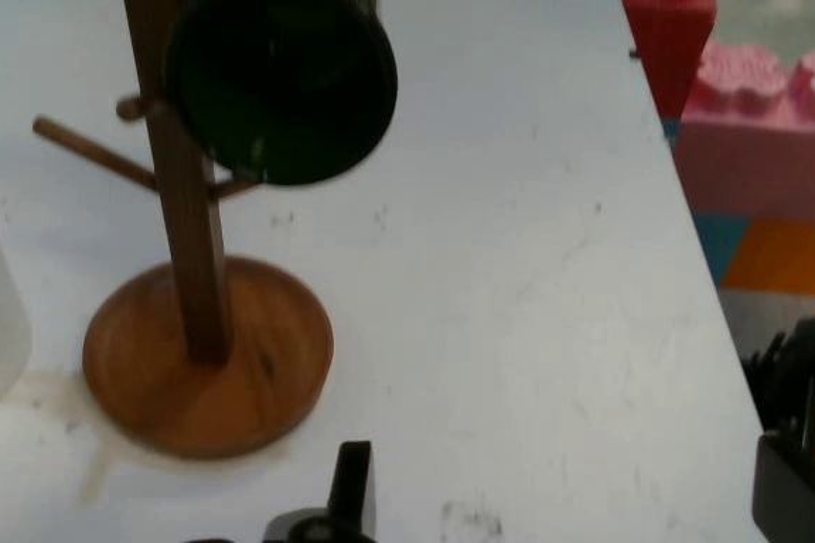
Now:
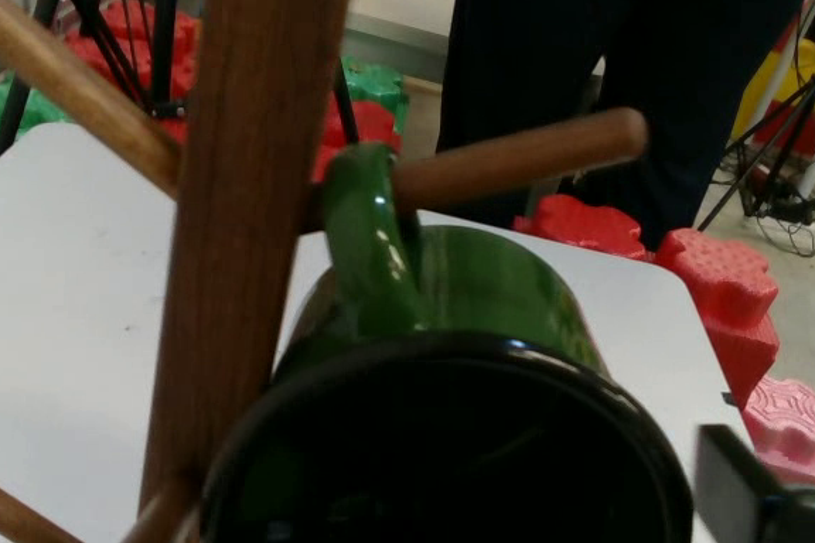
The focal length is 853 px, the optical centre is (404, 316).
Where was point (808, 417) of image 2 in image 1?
[761, 76]
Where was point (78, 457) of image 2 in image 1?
hidden
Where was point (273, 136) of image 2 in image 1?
out of view
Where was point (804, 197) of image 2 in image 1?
out of view
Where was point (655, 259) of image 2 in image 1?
out of view
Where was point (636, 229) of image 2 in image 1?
out of view
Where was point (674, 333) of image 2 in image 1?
[593, 10]
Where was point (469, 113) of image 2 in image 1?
out of view
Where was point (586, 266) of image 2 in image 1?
out of view
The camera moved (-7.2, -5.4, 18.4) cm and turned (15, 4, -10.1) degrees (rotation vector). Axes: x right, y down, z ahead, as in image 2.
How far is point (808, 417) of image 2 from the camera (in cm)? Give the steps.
In image 1: (761, 76)
Lens distortion: small
With the camera's turn undone = (761, 76) rotated by (-15, -4, 10.1) degrees = (699, 364)
Parallax in x = 699 - 808 = -109 px
Pixels from centre = 699 - 404 = 295 px
Depth = (focal length * move right - pixels from centre * move ahead) / parallax = (853 * (-7.2) - 295 * 18.4) / (-109) = (-6141.6 - 5428) / (-109) = -11569.6 / (-109) = 106.1 cm
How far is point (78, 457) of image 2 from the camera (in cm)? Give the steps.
In image 1: hidden, so can't triangulate
Depth by eye ≈ 47.3 cm
